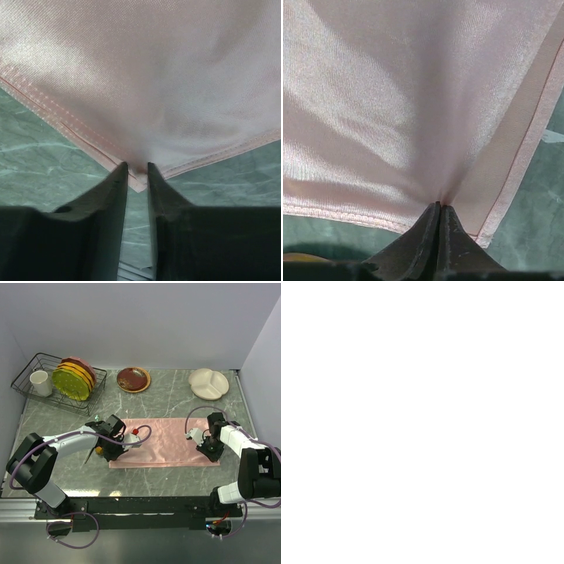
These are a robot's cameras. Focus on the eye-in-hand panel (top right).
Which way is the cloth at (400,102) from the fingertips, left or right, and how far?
1.8 cm to the left
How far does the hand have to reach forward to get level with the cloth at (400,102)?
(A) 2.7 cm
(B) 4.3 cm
A
